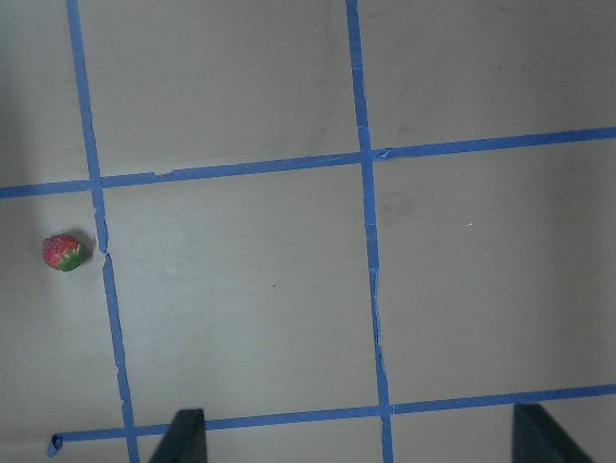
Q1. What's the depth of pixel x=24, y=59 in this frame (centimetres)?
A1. 44.1 centimetres

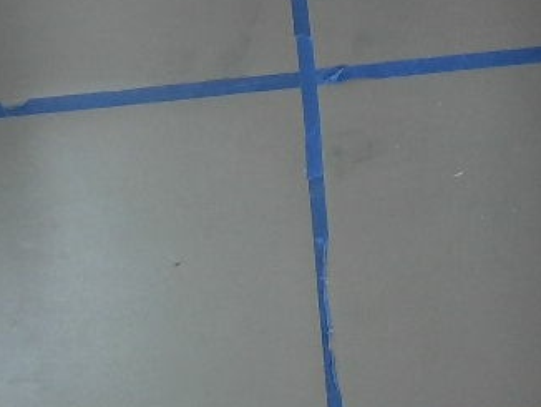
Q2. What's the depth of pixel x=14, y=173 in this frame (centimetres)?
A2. 47.6 centimetres

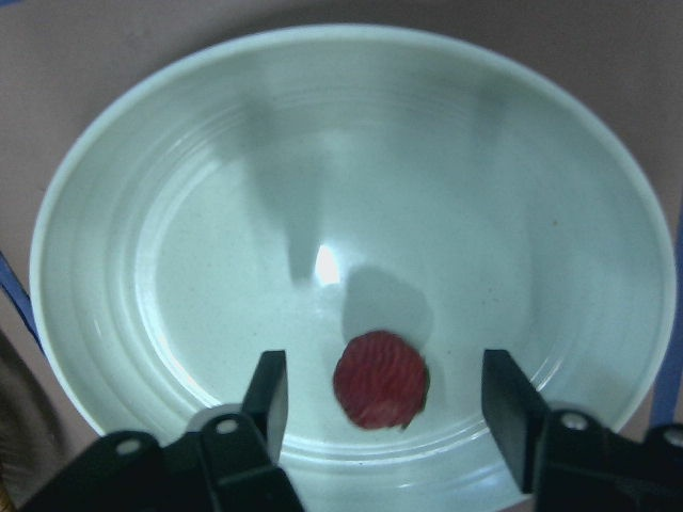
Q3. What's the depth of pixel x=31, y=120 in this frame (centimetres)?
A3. 15.0 centimetres

